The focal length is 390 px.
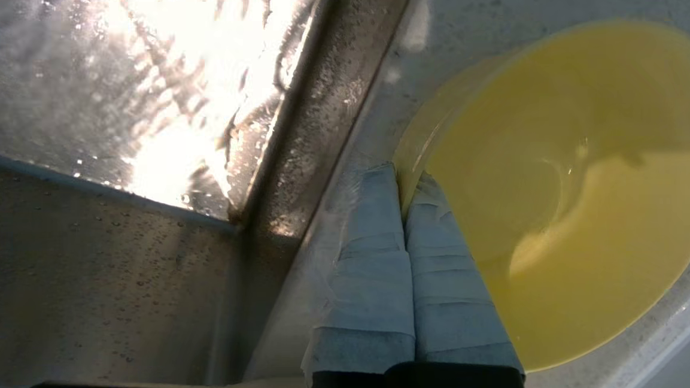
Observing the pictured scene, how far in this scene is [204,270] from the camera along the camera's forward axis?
1.166 ft

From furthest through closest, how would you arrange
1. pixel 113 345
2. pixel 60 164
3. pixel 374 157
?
pixel 60 164, pixel 113 345, pixel 374 157

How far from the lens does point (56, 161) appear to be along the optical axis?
1.201 feet

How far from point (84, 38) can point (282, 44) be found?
0.163 metres

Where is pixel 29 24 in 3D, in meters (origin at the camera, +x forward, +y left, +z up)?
(0.320, 0.254, 0.136)

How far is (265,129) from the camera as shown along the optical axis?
1.228 feet

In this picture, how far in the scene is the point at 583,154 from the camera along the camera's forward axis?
17.0cm

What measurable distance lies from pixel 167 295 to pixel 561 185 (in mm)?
299

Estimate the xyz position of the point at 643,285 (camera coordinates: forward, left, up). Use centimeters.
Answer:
(15.8, -12.8, -3.9)

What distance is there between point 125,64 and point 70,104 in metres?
0.064

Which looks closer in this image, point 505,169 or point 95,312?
point 505,169

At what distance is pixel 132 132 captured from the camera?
1.197 ft

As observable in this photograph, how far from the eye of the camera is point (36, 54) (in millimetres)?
330

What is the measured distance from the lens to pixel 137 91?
350 mm

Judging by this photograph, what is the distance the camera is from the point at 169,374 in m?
0.271

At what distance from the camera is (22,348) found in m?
0.256

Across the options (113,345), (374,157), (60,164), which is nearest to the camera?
(374,157)

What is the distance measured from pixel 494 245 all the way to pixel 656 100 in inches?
3.43

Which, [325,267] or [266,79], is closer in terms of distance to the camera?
[325,267]

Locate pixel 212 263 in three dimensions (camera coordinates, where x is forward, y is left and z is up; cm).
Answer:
(36.7, 12.4, -6.5)

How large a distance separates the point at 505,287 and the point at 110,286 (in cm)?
29.2

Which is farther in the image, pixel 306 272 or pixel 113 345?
pixel 113 345

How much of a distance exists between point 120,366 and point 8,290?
99 mm
